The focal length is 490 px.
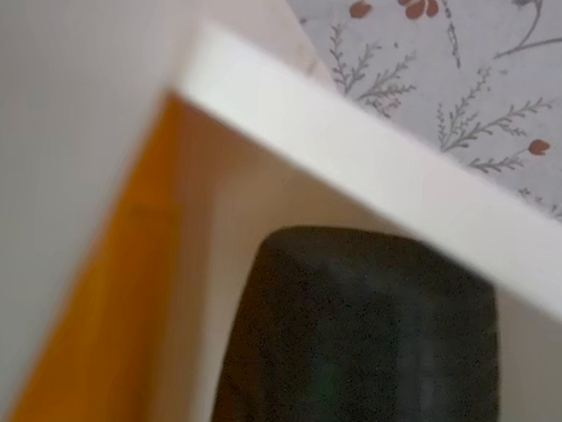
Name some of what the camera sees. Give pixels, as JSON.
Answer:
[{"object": "microphone", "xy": [363, 337]}]

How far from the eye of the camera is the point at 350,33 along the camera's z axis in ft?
0.608

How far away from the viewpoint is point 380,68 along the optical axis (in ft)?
0.597

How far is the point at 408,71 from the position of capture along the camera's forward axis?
179 mm

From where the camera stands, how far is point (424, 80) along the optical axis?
0.178 meters
